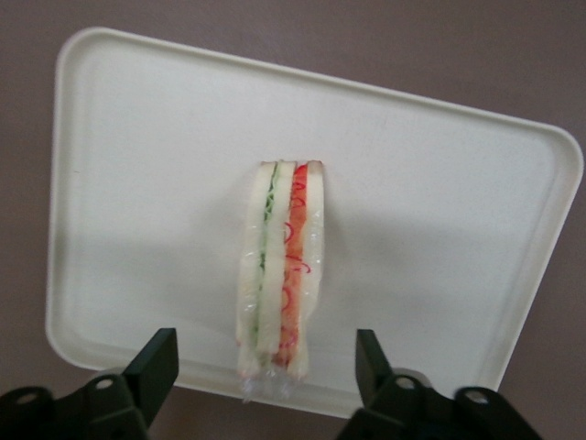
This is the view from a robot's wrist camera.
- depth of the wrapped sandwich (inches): 8.2
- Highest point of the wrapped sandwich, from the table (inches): 3.3
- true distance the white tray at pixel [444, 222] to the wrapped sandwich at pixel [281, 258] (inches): 5.5
